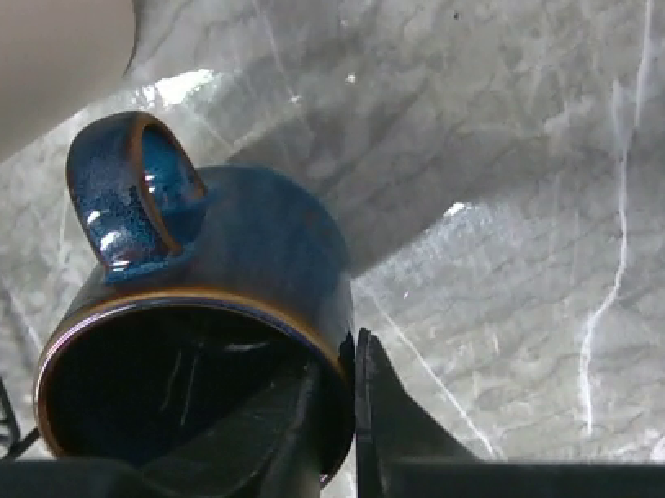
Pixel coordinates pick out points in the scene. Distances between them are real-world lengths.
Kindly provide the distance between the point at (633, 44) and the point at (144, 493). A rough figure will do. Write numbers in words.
Six inches.
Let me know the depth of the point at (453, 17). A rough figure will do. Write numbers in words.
Six inches.
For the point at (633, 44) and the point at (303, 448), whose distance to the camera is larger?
The point at (633, 44).
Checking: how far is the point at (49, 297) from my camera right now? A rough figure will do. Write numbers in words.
Ten inches.
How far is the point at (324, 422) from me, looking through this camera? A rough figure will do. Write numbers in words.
Five inches.
